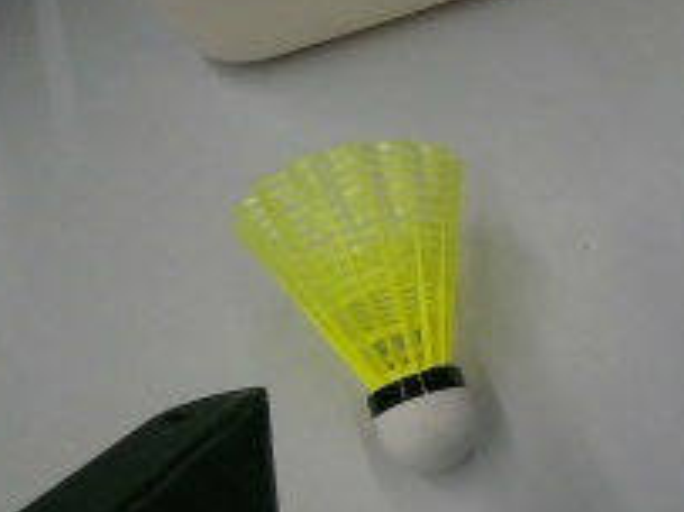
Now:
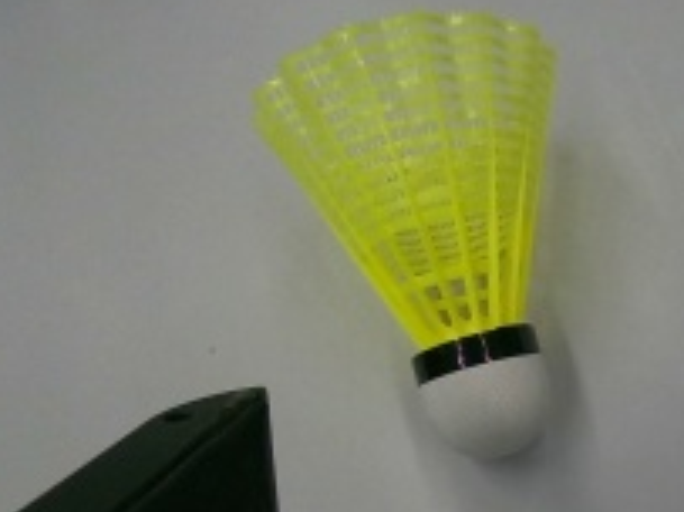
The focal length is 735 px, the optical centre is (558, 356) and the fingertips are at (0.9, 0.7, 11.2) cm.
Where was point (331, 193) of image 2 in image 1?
[298, 278]
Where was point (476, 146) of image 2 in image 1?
[405, 235]
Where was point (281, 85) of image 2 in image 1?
[256, 202]
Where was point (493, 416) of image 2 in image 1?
[433, 436]
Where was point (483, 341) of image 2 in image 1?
[419, 379]
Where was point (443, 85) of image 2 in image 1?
[377, 193]
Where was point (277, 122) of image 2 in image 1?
[254, 229]
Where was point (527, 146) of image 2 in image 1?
[444, 232]
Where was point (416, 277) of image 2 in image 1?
[365, 335]
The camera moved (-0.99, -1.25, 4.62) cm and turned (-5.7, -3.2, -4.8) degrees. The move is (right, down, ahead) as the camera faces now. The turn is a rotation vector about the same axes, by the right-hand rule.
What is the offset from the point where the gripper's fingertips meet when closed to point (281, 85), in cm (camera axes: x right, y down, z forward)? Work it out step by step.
Same point in image 1: (256, 202)
Lens distortion: small
Corrected for the turn = (256, 202) rotated by (5.7, 3.2, 4.8) degrees = (312, 104)
Disparity in x = 312 - 281 = 31 px
Pixels from centre = 312 - 558 = -246 px
Depth = (focal length * move right - pixels from centre * move ahead) / disparity = (735 * (-0.99) - (-246) * 4.62) / 31 = (-727.65 - (-1136.52)) / 31 = 408.87 / 31 = 13.2 cm
Right of the camera = (x - centre x) * depth / focal length = (281 - 558) * 13.2 / 735 = -5.0 cm
Down from the camera = (y - centre y) * depth / focal length = (85 - 356) * 13.2 / 735 = -4.9 cm
Offset = (right, down, depth) - fingertips = (-5.0, -4.9, 13.2) - (0.9, 0.7, 11.2) = (-5.9, -5.6, 2.0) cm
Between the fingers? no
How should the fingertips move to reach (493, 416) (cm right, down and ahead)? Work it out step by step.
Same point in image 1: (433, 436)
Lens distortion: small
Corrected for the turn = (433, 436) rotated by (5.7, 3.2, 4.8) degrees = (472, 353)
Disparity in y = 353 - 416 = -63 px
Pixels from centre = 353 - 356 = -3 px
Depth = (focal length * move down - pixels from centre * move ahead) / disparity = (735 * (-1.25) - (-3) * 4.62) / (-63) = (-918.75 - (-13.86)) / (-63) = -904.89 / (-63) = 14.4 cm
Right of the camera = (x - centre x) * depth / focal length = (493 - 558) * 14.4 / 735 = -1.3 cm
Down from the camera = (y - centre y) * depth / focal length = (416 - 356) * 14.4 / 735 = 1.2 cm
Offset = (right, down, depth) - fingertips = (-1.3, 1.2, 14.4) - (0.9, 0.7, 11.2) = (-2.2, 0.5, 3.2) cm
Between the fingers? no
